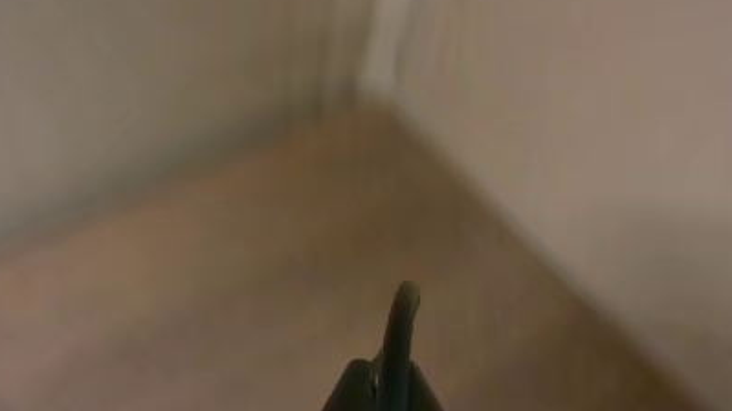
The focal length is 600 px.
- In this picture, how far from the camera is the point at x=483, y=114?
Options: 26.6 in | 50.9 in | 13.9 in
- 13.9 in
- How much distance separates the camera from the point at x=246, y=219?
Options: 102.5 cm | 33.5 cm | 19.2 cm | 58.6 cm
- 33.5 cm
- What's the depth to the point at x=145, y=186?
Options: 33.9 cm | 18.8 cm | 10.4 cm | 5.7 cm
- 33.9 cm
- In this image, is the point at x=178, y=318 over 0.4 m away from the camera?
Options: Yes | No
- No
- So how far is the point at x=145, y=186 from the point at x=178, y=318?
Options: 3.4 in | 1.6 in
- 3.4 in
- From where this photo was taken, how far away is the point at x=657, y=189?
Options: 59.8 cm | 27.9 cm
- 27.9 cm
